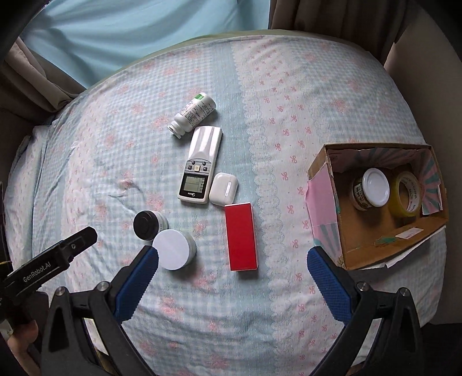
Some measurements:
Operator: Which is safer from a crop that removes the top part of the photo, the white-lidded jar at [174, 253] or the white remote?
Robot: the white-lidded jar
Operator: If the photo is cropped starting at the upper edge, would the black-lidded jar at [147, 225] be removed before the white pill bottle at [192, 115]?
Robot: no
